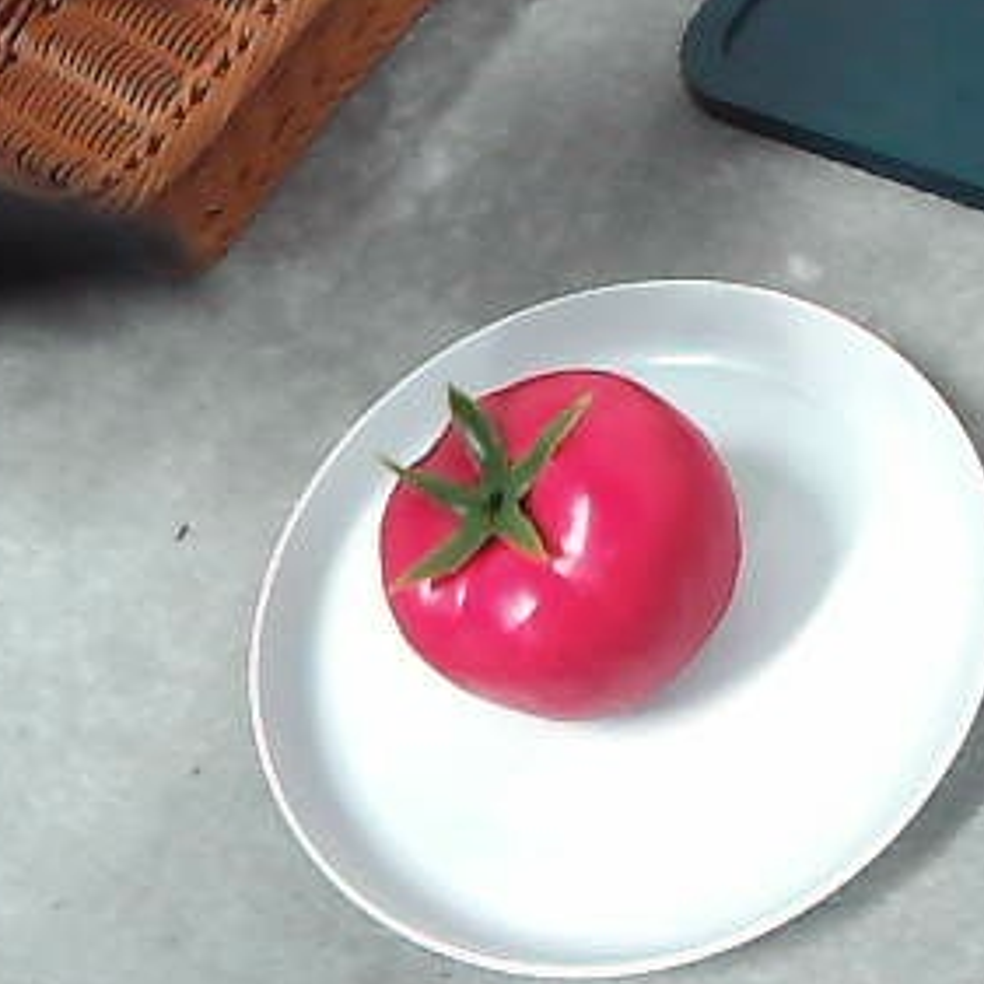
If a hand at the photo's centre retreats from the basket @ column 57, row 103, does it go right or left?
right
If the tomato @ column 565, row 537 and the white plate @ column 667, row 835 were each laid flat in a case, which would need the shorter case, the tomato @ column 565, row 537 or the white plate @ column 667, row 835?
the tomato
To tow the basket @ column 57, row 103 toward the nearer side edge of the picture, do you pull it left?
yes
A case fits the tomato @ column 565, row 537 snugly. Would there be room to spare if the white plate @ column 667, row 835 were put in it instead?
no
